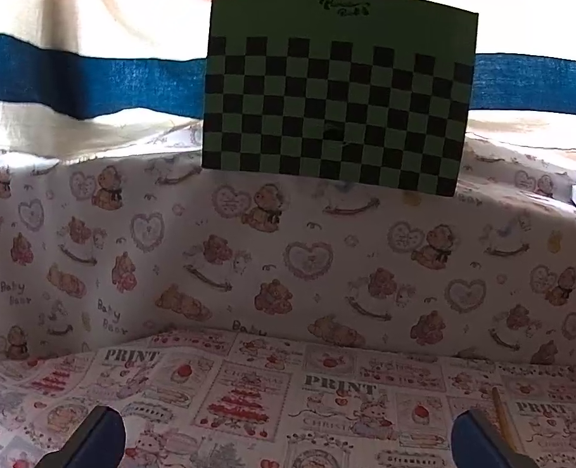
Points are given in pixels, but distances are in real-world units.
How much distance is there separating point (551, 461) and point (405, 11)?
0.314 meters

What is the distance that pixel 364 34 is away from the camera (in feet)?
0.723

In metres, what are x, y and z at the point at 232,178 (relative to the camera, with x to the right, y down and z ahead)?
(-0.040, -0.041, 0.282)

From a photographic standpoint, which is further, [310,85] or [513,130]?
[513,130]

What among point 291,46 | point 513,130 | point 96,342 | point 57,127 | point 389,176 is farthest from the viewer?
point 513,130

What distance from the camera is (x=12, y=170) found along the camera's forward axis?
30.0 centimetres

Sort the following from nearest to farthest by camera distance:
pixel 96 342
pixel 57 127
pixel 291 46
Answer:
pixel 291 46, pixel 57 127, pixel 96 342

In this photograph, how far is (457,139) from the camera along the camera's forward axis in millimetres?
237

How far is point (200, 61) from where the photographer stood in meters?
0.312

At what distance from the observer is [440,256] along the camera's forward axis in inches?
11.24

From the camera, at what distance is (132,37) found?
0.911 ft

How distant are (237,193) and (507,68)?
309 mm

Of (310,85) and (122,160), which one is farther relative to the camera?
(122,160)

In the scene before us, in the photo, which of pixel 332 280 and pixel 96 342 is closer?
pixel 332 280

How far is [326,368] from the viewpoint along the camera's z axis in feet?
0.946

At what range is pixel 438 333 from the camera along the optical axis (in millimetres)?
306

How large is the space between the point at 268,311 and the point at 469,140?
0.871 ft

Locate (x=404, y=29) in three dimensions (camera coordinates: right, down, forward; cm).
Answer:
(7.2, -13.2, 21.6)

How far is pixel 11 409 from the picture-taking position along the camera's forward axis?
20.8 centimetres

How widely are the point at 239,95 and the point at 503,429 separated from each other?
296 mm

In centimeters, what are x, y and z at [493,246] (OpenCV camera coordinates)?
(16.3, 0.5, 27.9)

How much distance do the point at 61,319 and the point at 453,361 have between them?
0.379 metres

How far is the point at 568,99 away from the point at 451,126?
23.8 centimetres
